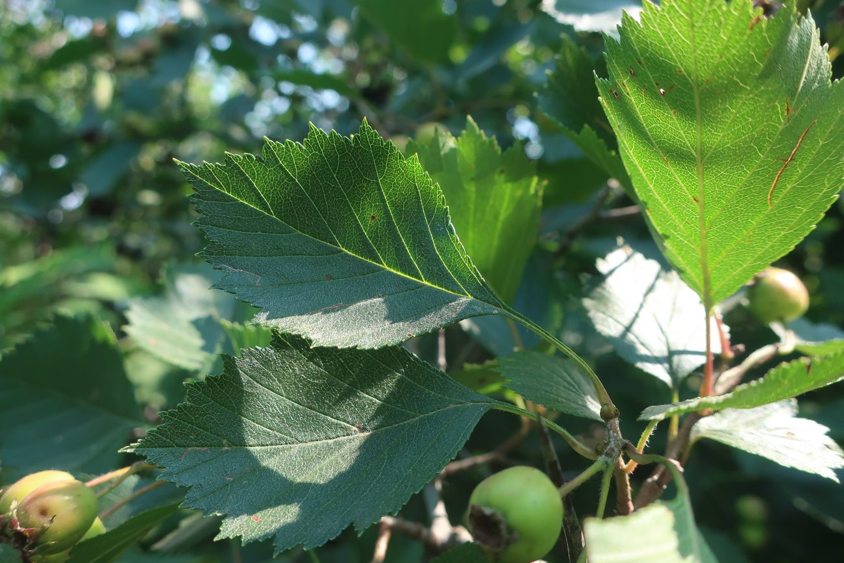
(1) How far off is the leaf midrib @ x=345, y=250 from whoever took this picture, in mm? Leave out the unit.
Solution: 169
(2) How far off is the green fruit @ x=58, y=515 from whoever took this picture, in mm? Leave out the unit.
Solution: 171
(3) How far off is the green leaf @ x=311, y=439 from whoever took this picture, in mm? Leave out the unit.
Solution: 163
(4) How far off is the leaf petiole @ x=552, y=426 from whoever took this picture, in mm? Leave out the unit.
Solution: 163
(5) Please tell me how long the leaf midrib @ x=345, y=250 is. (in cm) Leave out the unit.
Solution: 6.6
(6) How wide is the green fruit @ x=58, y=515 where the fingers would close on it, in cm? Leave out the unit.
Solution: 1.4
